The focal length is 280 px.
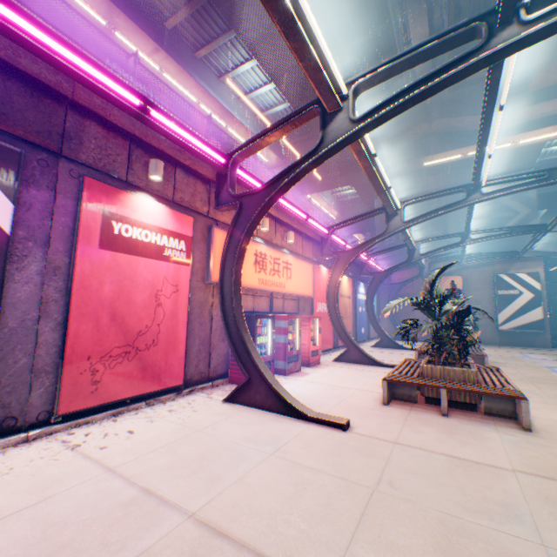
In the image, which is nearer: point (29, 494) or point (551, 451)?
point (29, 494)

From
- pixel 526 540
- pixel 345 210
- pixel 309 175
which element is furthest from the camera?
pixel 345 210

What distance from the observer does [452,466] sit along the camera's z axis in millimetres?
3893

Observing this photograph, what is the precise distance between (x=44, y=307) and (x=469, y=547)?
6.43m

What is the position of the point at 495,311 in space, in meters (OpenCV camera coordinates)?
(16.87, 2.54, 21.64)

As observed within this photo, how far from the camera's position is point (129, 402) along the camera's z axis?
590 centimetres

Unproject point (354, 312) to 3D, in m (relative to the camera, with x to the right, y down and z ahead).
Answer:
(5.47, 2.47, 20.02)

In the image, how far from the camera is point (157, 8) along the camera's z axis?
12.4 m

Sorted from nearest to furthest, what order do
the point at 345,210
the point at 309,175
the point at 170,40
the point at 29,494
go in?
1. the point at 29,494
2. the point at 170,40
3. the point at 309,175
4. the point at 345,210

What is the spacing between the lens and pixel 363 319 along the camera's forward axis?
21375mm

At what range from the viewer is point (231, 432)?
4.84m

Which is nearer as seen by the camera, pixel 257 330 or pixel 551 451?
pixel 551 451

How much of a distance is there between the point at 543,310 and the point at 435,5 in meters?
27.5

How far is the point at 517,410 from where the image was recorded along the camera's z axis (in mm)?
5613

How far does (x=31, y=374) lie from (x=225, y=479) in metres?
3.67

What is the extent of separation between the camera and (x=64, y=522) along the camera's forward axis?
2.72m

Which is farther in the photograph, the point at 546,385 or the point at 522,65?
the point at 522,65

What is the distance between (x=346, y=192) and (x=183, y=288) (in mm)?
26571

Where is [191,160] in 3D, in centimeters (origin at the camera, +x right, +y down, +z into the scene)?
(-232, -313, 739)

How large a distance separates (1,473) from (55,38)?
6.13 m

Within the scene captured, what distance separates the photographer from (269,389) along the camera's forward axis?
6.00m

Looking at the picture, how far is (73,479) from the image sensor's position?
341 cm

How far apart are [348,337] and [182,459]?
945 cm
